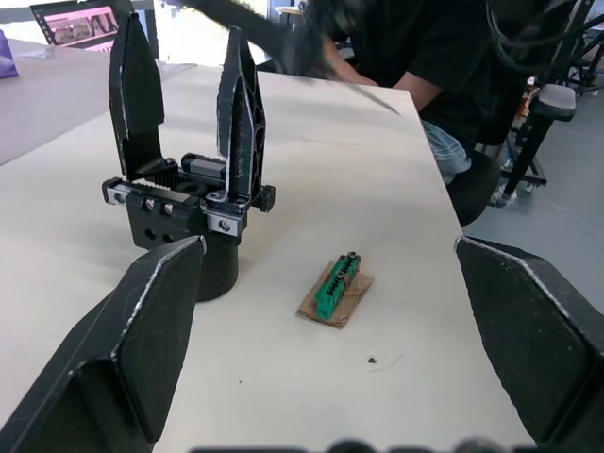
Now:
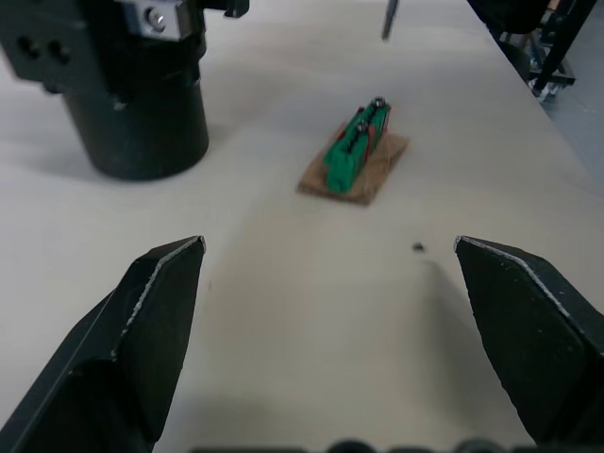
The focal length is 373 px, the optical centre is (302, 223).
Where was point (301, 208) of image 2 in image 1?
[299, 329]
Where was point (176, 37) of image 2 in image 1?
[236, 234]
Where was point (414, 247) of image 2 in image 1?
[369, 360]
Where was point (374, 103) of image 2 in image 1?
[349, 256]
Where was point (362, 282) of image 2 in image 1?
[334, 383]
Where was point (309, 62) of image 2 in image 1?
[308, 206]
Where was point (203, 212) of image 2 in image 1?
[235, 329]
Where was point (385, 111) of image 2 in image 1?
[357, 262]
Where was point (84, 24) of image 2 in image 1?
[187, 229]
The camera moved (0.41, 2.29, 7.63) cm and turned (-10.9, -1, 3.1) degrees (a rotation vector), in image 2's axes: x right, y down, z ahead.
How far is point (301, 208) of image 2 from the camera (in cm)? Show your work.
Match in image 1: (299, 329)
Lens distortion: small
With the camera's turn undone = (299, 329) rotated by (10.9, 1, -3.1) degrees = (309, 255)
Parallax in y = 255 - 208 = 47 px
Pixels from centre = 255 - 223 = 32 px
Depth = (focal length · move down - pixels from centre · move ahead) / parallax = (373 · 2.29 - 32 · 7.63) / 47 = (854.17 - 244.16) / 47 = 610.01 / 47 = 13.0 cm
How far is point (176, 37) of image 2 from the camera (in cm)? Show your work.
Match in image 1: (236, 234)
Lens distortion: small
With the camera's turn undone = (236, 234) rotated by (10.9, 1, -3.1) degrees = (241, 166)
Parallax in y = 166 - 37 = 129 px
Pixels from centre = 166 - 223 = -57 px
Depth = (focal length · move down - pixels from centre · move ahead) / parallax = (373 · 2.29 - (-57) · 7.63) / 129 = (854.17 - (-434.91)) / 129 = 1289.08 / 129 = 10.0 cm
